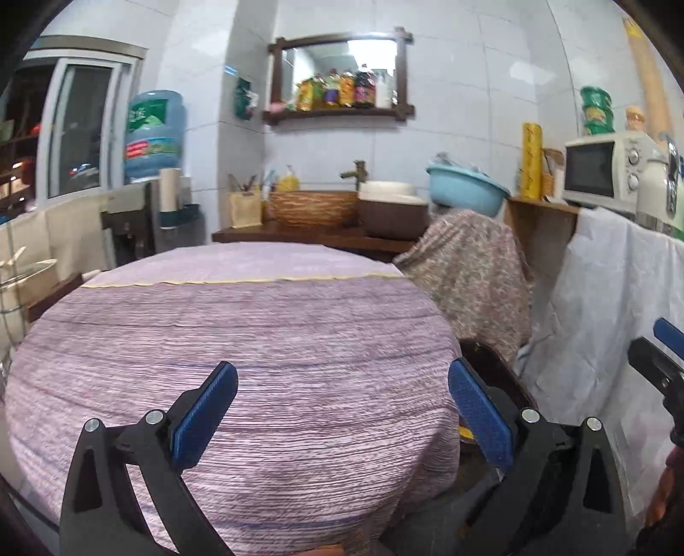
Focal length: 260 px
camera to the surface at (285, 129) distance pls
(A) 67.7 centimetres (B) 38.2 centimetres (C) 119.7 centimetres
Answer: C
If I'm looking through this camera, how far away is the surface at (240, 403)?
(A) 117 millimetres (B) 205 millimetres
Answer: B
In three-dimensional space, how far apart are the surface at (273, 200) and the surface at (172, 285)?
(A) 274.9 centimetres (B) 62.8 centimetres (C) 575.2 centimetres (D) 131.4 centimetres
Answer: B
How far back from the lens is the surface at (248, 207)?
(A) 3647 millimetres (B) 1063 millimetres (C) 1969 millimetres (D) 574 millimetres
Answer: B
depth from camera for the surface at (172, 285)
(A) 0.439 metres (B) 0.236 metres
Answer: A
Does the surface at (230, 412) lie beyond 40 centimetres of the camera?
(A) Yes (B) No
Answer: B
